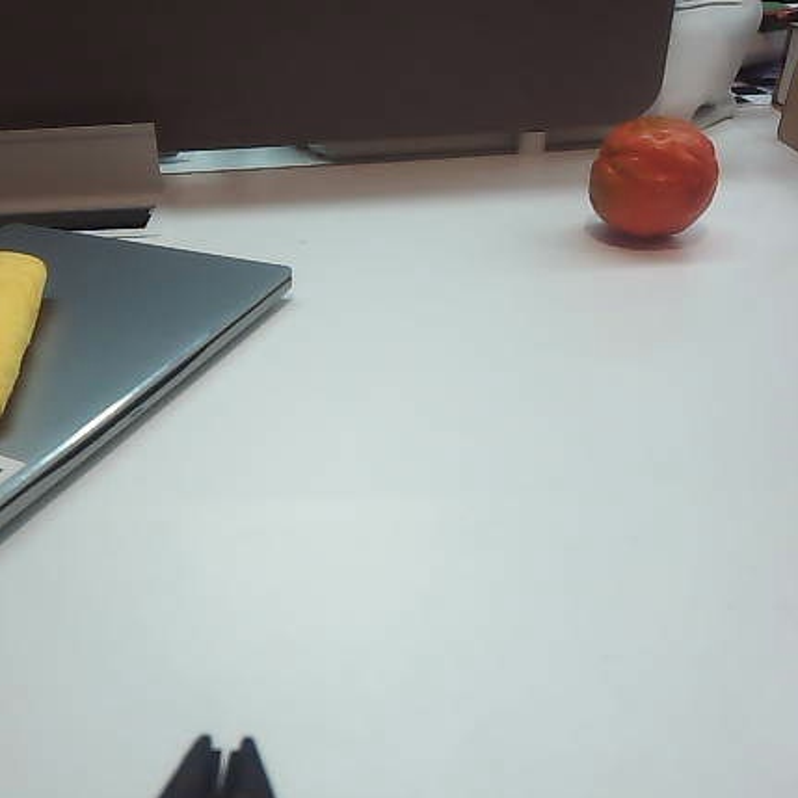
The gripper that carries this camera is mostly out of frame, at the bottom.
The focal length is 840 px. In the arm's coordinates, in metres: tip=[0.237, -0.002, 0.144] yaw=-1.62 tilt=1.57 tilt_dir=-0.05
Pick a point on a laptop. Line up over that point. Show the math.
Laptop: at (119, 328)
Spot straight below the gripper: below the picture
Error right in the picture ~ -0.103 m
Error up in the picture ~ 0.360 m
Picture right, in the arm's axes = (cos(yaw), sin(yaw)) = (cos(-1.62), sin(-1.62)) = (-0.049, -0.999)
Picture up, in the arm's axes = (-sin(yaw), cos(yaw)) = (0.999, -0.049)
Move = error right * picture right + error up * picture up = -0.103 * (-0.049, -0.999) + 0.360 * (0.999, -0.049) = (0.365, 0.085) m
Goal = tip + move = (0.237, -0.002) + (0.365, 0.085) = (0.602, 0.083) m
Length of the move = sqrt(0.365**2 + 0.085**2) = 0.375 m
Lined up to begin with (within 0.02 m)? 0.375 >= 0.02, so no
